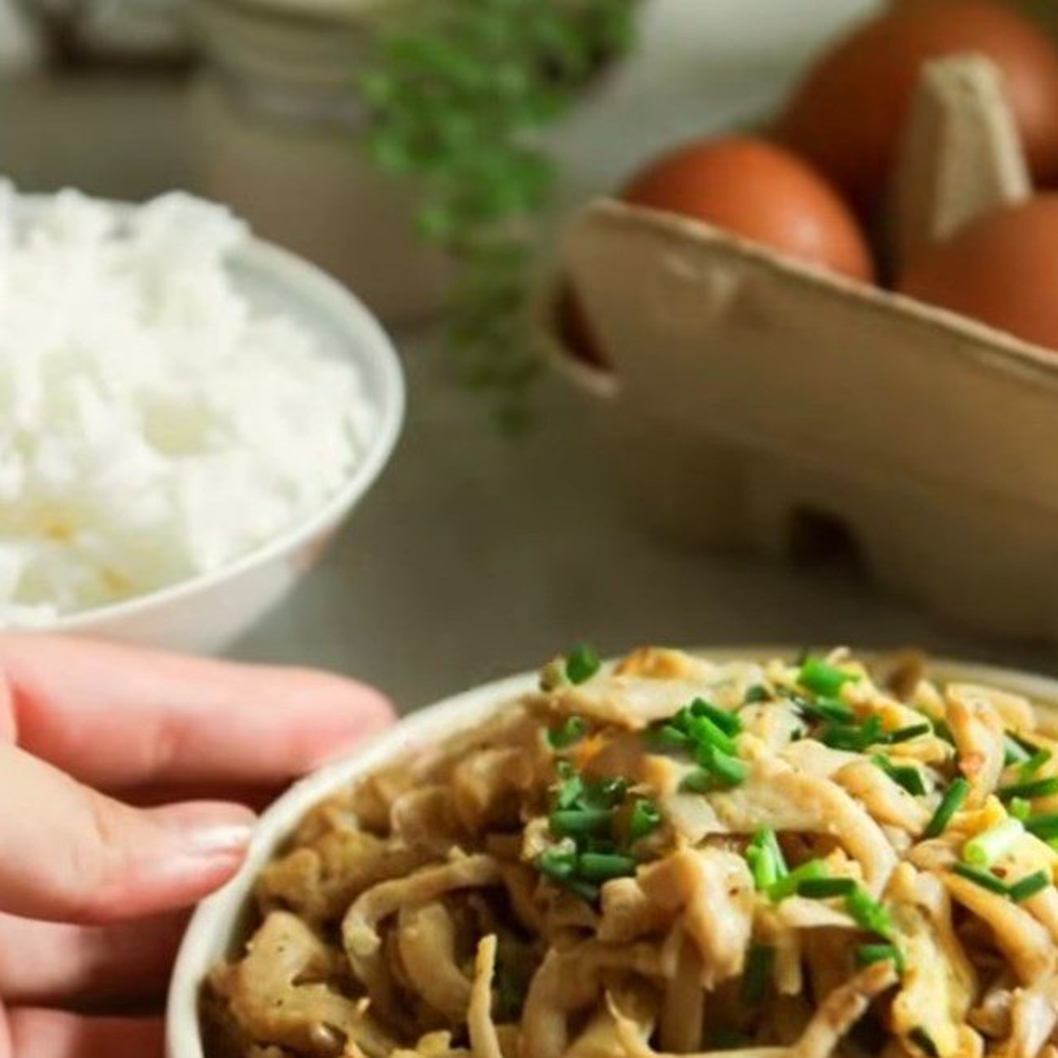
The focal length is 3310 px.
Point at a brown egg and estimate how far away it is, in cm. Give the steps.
Pixel: (759, 200)
Edge pixels: (655, 164), (872, 261)
Size in pixels = √((872 - 655)² + (261 - 164)²) = 238 px
Real size ≈ 4.5 cm
Distance = focal length × real size / size in pixels = 3310 × 4.5 / 238 = 62.6 cm
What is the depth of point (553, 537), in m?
0.67
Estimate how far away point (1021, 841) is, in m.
0.46
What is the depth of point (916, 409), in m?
0.57
